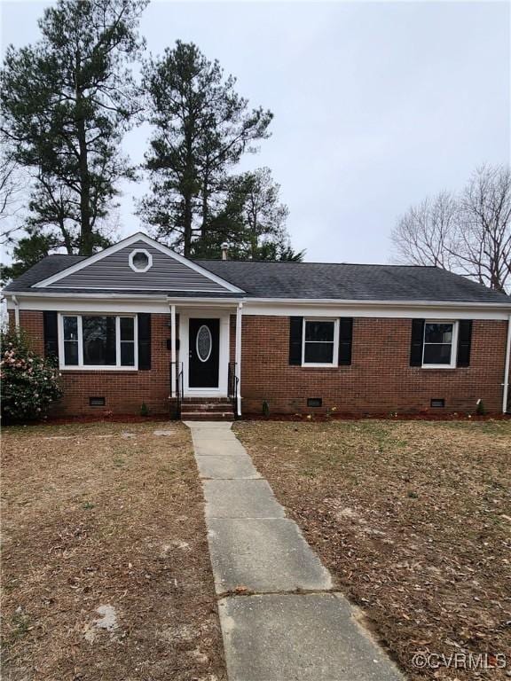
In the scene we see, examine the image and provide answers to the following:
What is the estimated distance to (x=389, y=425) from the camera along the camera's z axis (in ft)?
29.6

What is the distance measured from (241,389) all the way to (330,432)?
2761 mm

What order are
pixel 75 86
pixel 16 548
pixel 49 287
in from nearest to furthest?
pixel 16 548, pixel 49 287, pixel 75 86

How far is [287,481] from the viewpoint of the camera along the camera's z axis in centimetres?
507

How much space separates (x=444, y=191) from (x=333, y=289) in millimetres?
20174

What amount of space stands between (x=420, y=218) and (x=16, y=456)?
28388mm

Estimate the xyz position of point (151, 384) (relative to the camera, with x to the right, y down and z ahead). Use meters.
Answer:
(-2.68, 1.13, 9.64)

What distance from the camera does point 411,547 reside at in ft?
11.2

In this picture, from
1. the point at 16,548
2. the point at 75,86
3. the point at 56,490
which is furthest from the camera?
the point at 75,86

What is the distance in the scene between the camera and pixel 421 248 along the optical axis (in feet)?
90.3

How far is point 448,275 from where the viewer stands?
12578 millimetres

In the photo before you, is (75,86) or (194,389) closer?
(194,389)

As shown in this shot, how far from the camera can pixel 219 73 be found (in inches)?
780

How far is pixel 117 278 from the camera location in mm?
9406

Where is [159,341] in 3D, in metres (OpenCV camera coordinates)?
(-2.47, 0.03, 9.62)

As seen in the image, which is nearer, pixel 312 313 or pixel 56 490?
pixel 56 490

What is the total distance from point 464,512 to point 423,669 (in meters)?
2.57

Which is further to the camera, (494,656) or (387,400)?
(387,400)

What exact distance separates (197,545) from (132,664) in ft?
4.21

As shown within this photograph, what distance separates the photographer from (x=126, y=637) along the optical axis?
225cm

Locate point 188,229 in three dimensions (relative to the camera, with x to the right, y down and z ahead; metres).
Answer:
(-3.58, -5.95, 20.05)

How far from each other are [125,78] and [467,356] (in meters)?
20.5

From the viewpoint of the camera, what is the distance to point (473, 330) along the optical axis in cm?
1045
